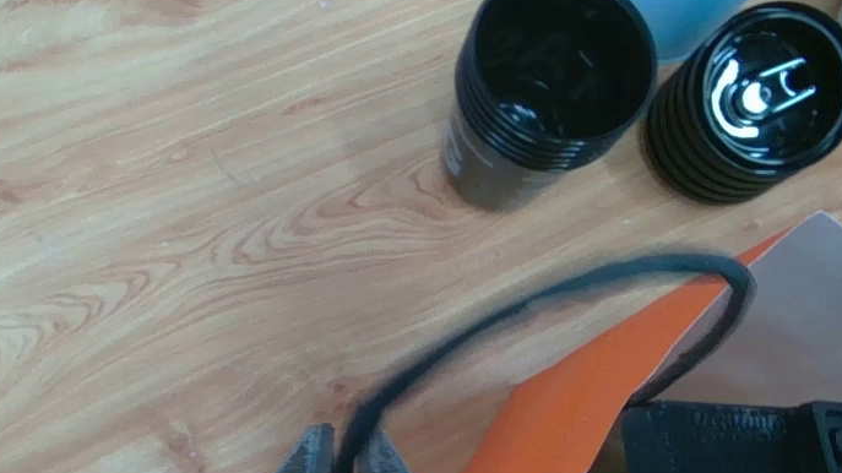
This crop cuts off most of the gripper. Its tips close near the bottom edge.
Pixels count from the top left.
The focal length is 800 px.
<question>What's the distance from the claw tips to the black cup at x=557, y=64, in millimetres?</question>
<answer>342 mm</answer>
